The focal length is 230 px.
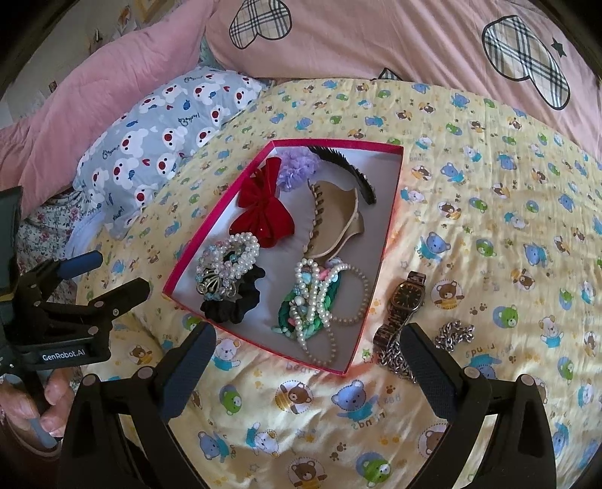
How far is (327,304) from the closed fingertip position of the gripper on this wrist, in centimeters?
6.7

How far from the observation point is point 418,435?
0.111 metres

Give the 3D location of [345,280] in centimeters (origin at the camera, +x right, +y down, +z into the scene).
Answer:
(3.7, 2.2, 21.1)

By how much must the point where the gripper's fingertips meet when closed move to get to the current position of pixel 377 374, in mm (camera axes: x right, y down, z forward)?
(57, 58, 32)

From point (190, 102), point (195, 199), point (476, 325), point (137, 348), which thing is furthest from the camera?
point (190, 102)

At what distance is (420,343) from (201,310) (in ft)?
0.669

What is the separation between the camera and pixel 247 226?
0.273 meters

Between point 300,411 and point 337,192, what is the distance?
214 mm

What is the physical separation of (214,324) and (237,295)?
1.48 inches

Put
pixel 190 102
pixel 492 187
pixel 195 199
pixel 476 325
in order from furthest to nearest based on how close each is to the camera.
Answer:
pixel 190 102 > pixel 195 199 > pixel 492 187 > pixel 476 325

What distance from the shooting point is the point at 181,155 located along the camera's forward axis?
45.7cm

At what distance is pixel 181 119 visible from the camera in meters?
0.414

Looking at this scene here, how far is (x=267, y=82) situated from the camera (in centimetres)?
49.6

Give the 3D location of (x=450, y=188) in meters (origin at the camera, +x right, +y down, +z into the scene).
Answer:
(0.187, -0.088, 0.247)

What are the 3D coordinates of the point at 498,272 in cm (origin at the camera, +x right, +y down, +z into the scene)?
(18.9, 1.6, 16.8)

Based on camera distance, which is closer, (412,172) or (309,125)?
(412,172)

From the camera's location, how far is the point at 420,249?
21.5cm

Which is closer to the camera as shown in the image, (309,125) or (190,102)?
(309,125)

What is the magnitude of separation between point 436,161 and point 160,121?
0.561m

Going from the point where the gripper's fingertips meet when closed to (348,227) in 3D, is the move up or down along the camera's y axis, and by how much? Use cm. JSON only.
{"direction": "up", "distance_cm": 6.3}

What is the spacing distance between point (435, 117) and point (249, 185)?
323 millimetres

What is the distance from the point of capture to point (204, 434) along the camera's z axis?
0.152 meters

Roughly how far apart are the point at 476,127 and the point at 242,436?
0.506 m

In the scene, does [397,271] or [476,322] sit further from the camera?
[397,271]

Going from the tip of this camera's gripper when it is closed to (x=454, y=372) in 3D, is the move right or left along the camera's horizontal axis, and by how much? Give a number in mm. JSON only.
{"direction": "right", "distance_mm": 52}

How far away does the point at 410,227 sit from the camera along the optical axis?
232 millimetres

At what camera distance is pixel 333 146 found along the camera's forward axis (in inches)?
12.41
